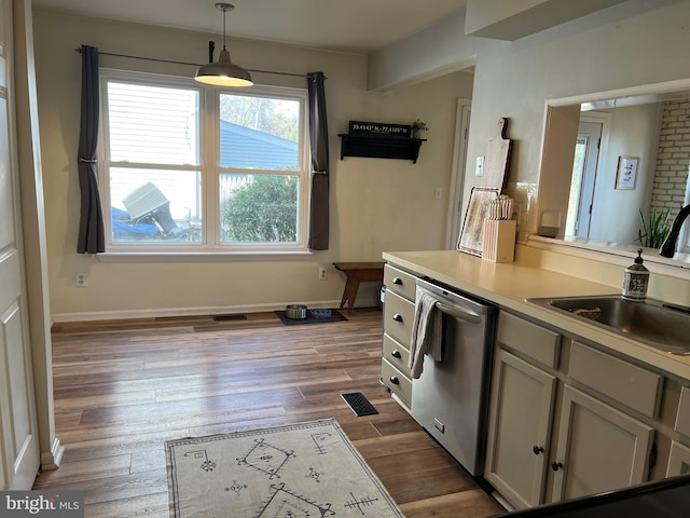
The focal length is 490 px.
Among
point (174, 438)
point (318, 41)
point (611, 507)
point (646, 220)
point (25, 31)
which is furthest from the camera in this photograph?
point (318, 41)

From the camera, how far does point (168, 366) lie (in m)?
3.31

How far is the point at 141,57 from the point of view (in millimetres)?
3979

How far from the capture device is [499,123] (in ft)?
9.30

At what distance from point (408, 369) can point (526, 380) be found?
0.97 meters

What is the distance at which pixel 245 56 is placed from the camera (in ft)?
13.9

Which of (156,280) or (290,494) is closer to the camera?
(290,494)

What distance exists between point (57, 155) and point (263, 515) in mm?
3344

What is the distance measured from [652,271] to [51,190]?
4124 mm

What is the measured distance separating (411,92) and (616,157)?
2349mm

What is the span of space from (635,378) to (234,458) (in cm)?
170

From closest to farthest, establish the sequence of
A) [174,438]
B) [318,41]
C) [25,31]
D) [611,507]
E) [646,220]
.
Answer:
[611,507], [25,31], [174,438], [646,220], [318,41]

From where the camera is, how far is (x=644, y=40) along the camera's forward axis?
6.57 ft

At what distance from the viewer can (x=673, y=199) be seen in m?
2.68

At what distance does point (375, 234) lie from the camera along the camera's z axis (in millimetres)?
4949

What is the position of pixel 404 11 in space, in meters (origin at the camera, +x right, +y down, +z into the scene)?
(0.41, -1.69, 3.36)

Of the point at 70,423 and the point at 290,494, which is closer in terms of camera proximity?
the point at 290,494

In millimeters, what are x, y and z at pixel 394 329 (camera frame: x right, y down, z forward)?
(289, 416, 2887)

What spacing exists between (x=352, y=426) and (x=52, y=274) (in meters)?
2.94

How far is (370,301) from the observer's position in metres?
5.04

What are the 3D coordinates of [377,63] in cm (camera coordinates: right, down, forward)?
(30, -178, 446)

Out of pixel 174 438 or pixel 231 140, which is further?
pixel 231 140

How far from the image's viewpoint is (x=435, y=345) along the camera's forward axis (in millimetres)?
2305
